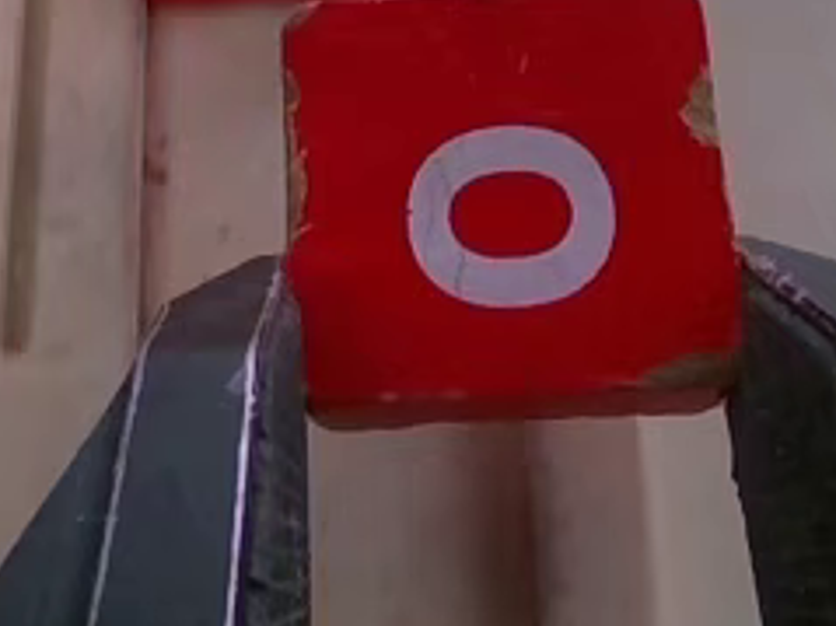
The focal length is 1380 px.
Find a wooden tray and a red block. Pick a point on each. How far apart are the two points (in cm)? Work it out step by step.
Wooden tray: at (103, 169), depth ~ 12.6 cm
Red block: at (508, 201), depth ~ 9.7 cm
Difference across the image ~ 3.4 cm
Depth difference = 12.6 - 9.7 = 2.9 cm
Total distance = sqrt(difference across the image**2 + depth difference**2) = sqrt(3.4**2 + 2.9**2) = 4.5 cm
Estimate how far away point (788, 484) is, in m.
0.083
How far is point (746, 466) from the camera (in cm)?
9.2
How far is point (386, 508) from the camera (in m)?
0.115
